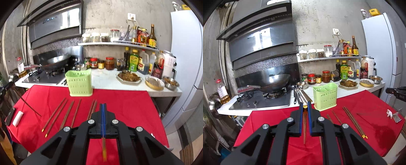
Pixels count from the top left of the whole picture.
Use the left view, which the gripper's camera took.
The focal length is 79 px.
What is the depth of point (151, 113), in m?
0.331
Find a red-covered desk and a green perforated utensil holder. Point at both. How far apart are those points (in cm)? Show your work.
Red-covered desk: at (127, 108), depth: about 37.7 cm
Green perforated utensil holder: at (79, 83), depth: about 41.2 cm
Offset in the image plane: about 27.9 cm
Depth offset = 41.2 - 37.7 = 3.5 cm
Total distance = sqrt(offset in the image plane^2 + depth offset^2) = sqrt(27.9^2 + 3.5^2) = 28.1 cm
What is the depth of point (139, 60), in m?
0.731
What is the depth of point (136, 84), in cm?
57.3
